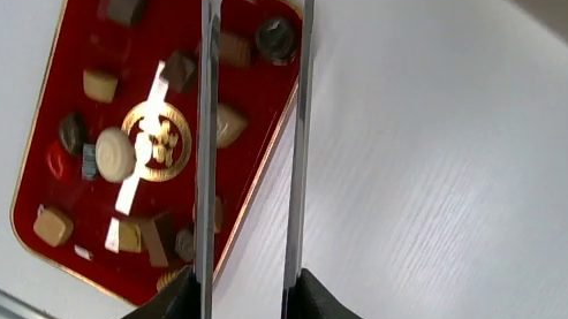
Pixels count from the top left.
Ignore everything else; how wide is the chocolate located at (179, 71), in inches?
Roughly 0.9in.

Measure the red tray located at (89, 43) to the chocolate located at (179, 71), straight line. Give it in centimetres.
Roughly 7.5cm.

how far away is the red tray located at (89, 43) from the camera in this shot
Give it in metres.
Roughly 0.316m.

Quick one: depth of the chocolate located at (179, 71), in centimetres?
Roughly 29.5cm.

